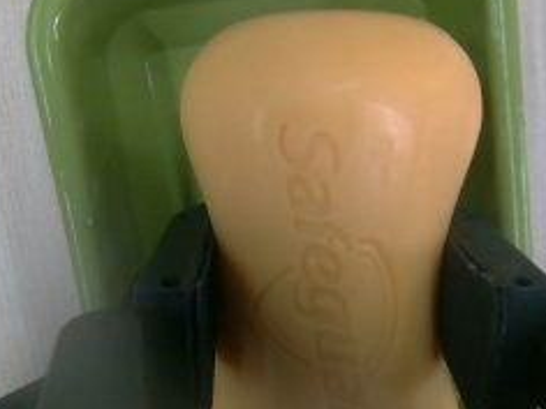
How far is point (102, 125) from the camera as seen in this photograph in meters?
0.105

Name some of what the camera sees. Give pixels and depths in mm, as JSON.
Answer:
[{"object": "orange soap bar", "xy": [338, 234], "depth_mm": 67}]

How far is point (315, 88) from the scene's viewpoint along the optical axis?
6.5cm

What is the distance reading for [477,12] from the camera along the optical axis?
9.9 cm

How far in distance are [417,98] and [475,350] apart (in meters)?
0.036

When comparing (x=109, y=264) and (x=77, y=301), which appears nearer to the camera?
(x=109, y=264)

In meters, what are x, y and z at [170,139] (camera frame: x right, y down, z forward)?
(-0.025, -0.016, 0.121)

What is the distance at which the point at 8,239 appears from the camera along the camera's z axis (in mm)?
130

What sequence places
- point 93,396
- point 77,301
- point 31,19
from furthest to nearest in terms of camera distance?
1. point 77,301
2. point 31,19
3. point 93,396

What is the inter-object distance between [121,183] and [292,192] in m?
0.055

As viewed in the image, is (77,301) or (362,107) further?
(77,301)

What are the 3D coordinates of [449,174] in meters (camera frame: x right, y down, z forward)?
(0.025, -0.004, 0.072)

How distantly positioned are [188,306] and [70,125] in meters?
0.048

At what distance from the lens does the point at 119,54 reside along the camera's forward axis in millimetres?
108

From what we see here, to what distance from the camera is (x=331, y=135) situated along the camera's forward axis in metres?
0.065

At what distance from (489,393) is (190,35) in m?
0.093

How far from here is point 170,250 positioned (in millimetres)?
78

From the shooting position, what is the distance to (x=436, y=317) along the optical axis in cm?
7.8
